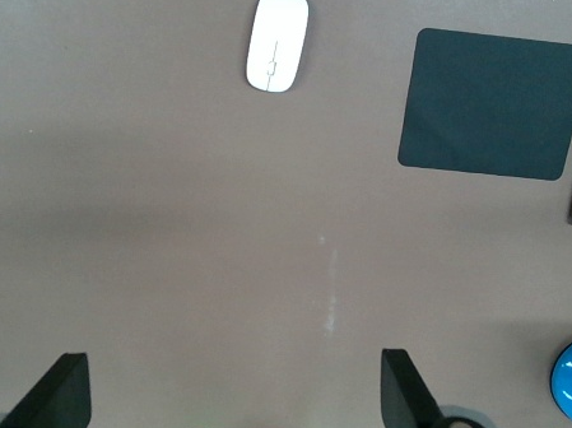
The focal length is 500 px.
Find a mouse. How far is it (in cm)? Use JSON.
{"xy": [280, 21], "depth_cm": 54.6}
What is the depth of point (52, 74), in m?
0.57
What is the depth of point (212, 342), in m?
0.66
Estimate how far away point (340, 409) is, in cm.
68.8
